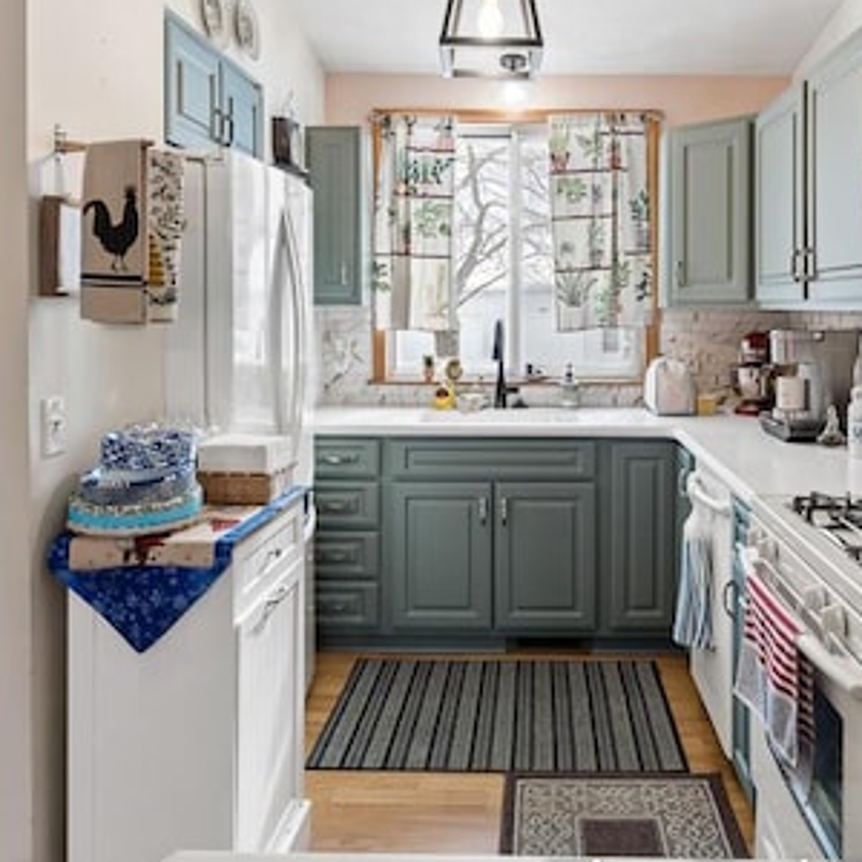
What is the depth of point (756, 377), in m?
4.332
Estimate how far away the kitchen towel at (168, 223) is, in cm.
207.8
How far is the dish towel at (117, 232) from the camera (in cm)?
197.8
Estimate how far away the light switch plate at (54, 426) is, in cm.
203.7
